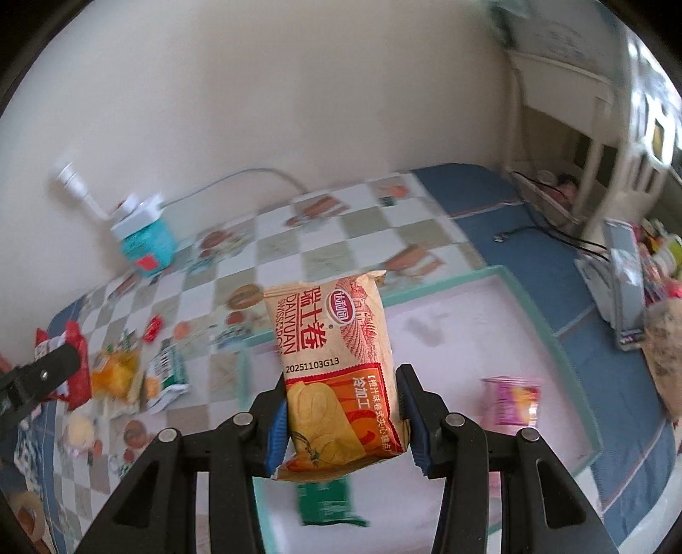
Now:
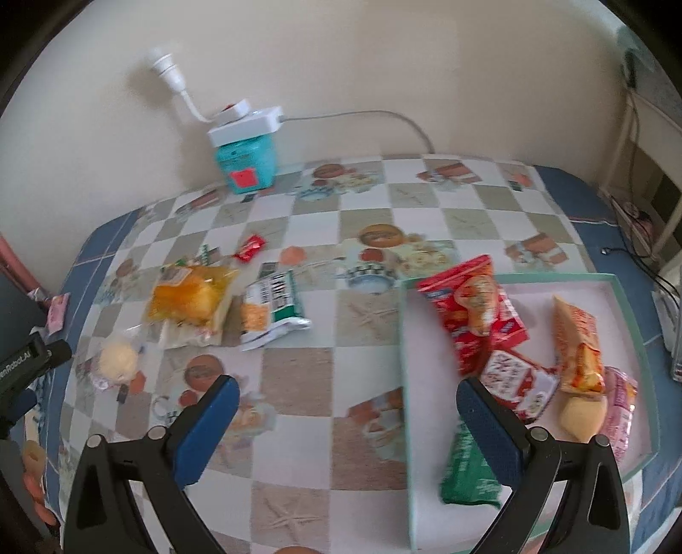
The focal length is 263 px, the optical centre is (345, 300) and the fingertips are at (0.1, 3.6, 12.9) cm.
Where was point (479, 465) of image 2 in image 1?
[317, 490]
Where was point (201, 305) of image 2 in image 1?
[118, 384]
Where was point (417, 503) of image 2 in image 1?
[280, 527]
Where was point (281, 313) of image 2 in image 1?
[166, 382]
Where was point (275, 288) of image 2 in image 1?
[162, 363]
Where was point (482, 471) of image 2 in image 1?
[322, 495]
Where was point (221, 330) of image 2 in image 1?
[138, 400]
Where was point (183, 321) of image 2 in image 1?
[115, 396]
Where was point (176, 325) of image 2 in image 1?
[111, 400]
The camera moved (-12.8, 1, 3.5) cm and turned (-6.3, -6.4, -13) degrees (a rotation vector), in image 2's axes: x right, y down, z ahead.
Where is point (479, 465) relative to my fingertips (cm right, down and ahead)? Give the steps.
Same point in image 1: (317, 490)
Lens distortion: too large to triangulate
Depth by eye ≈ 13.8 cm
Right of the camera ≈ 9.3 cm
Down from the camera ≈ 11.5 cm
From the fingertips = (right, down, depth) − fingertips = (9.3, 11.5, 13.8) − (0.1, 3.6, 12.9) = (9.2, 7.9, 0.9) cm
Between the fingers? no
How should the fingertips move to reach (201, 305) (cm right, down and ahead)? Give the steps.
Same point in image 1: (118, 384)
Lens distortion: too large to triangulate
Depth by eye ≈ 21.5 cm
Right of the camera ≈ -13.2 cm
Down from the camera ≈ 0.4 cm
From the fingertips = (right, down, depth) − fingertips = (-13.2, 0.4, 21.5) − (0.1, 3.6, 12.9) = (-13.3, -3.2, 8.6) cm
Between the fingers? no
